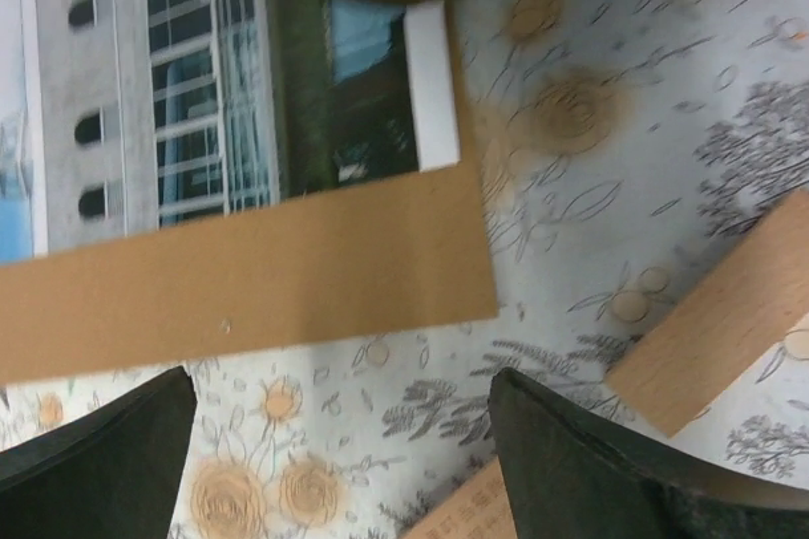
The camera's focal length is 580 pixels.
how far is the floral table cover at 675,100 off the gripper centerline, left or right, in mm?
106 mm to the right
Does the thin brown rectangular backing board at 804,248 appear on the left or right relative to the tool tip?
Right
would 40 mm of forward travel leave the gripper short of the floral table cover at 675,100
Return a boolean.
True
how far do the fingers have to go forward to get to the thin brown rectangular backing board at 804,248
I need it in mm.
~31 mm
